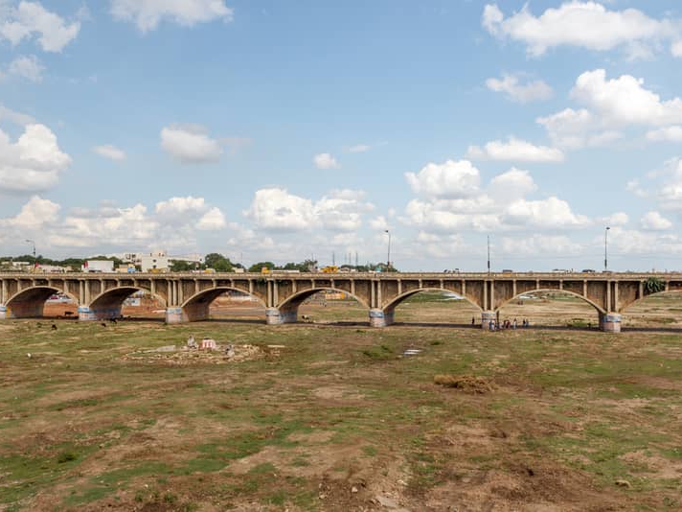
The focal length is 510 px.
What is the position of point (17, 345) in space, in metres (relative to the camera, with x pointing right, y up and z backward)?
(-42.43, -11.82, -68.52)

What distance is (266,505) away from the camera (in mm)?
19642

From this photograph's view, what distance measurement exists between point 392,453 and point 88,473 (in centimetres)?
1396

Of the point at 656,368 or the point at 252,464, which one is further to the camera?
the point at 656,368

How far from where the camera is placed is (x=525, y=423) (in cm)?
3133

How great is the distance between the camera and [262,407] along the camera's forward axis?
35560 mm

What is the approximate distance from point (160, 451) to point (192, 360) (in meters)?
31.5

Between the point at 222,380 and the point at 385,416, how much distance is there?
18.4 m

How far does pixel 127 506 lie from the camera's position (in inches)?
763

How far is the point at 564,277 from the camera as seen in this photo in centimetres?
7601

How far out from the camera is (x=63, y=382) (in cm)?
4450

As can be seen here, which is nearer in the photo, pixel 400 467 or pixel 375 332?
pixel 400 467

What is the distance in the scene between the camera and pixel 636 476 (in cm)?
2268

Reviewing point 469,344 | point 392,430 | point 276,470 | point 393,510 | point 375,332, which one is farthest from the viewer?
point 375,332

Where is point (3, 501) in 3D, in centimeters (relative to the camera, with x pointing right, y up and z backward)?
(-1295, -944, -2003)

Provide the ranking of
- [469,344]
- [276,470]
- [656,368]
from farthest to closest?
[469,344] → [656,368] → [276,470]

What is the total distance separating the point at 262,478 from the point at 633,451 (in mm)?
18906

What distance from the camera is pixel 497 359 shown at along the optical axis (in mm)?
56705

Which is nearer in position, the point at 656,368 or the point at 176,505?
the point at 176,505

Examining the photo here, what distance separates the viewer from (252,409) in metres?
34.7

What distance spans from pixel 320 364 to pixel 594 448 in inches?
1266

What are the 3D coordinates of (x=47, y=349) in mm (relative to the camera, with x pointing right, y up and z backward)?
(-36877, -11791, -65464)

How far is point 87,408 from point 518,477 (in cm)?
2797
